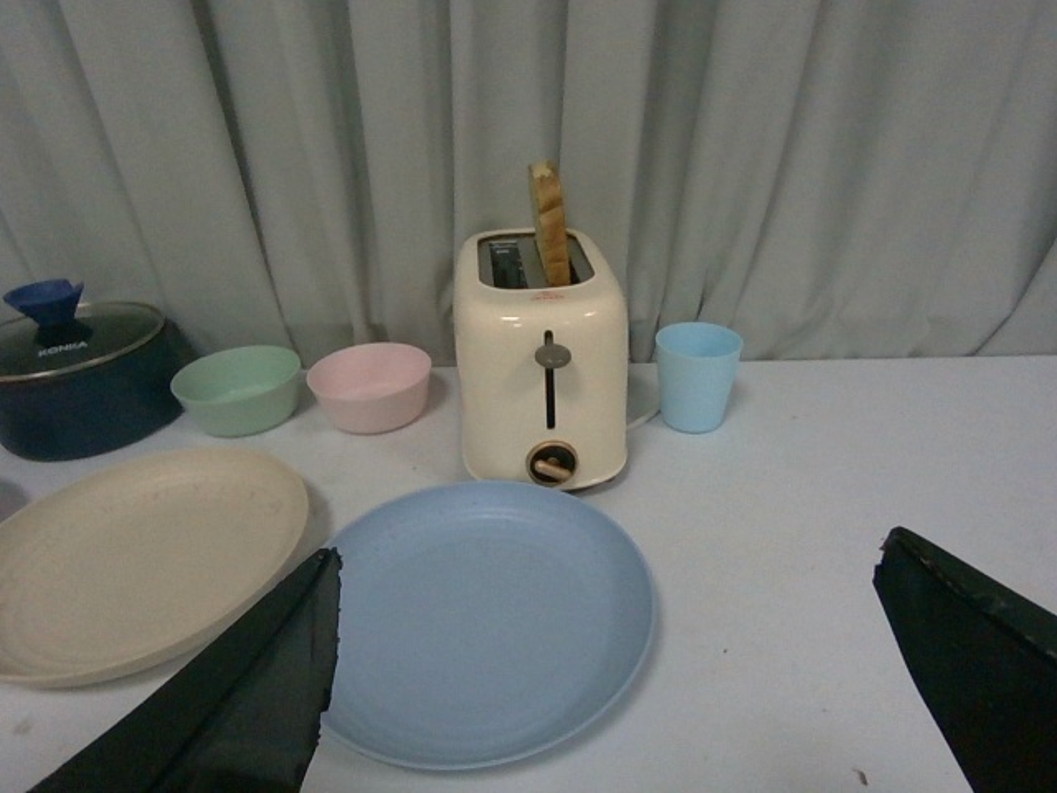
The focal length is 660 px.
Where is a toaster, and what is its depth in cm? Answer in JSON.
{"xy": [540, 347], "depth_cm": 45.4}
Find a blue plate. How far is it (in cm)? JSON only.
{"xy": [497, 623], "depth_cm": 41.4}
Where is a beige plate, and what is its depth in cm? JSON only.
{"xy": [126, 569], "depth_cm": 46.5}
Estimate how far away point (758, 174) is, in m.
0.593
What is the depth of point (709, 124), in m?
0.570
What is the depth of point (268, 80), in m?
0.565
